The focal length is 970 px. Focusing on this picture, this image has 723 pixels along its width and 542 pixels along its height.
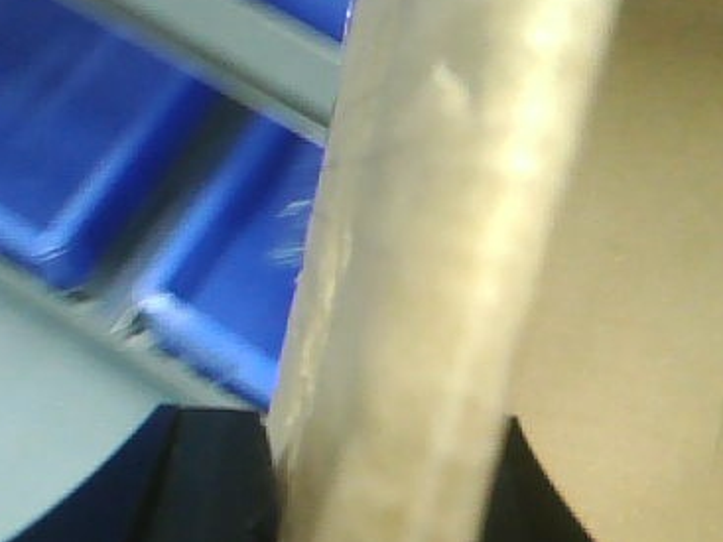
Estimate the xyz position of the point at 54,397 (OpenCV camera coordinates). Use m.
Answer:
(-0.405, 0.167, 1.272)

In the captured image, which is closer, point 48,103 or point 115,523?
point 115,523

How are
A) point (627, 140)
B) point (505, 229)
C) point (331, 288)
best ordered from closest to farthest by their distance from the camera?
1. point (505, 229)
2. point (331, 288)
3. point (627, 140)

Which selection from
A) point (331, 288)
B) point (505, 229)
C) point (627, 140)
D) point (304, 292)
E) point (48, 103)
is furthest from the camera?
point (48, 103)

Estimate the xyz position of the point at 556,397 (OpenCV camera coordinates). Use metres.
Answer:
(0.062, 0.040, 0.313)

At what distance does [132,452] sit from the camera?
0.328 feet

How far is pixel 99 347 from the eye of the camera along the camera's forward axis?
4.405 ft

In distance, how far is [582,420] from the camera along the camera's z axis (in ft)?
1.024

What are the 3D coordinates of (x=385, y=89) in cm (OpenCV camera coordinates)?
(0.2, -1.8, 9.4)

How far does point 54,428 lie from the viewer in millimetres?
1274

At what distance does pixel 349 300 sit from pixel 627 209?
24.1 centimetres

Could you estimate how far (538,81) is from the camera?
7.5 centimetres

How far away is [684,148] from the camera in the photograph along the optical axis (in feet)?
1.031

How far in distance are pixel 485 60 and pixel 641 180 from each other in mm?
248

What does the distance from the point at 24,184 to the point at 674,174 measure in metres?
0.947

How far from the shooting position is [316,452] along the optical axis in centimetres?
8.5

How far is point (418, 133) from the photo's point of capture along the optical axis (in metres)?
0.082

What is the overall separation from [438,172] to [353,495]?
26mm

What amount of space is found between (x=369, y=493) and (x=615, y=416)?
25.2 centimetres

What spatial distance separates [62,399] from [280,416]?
4.045 feet

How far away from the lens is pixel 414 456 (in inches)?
2.93

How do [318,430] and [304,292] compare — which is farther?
[304,292]

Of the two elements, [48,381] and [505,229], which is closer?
[505,229]
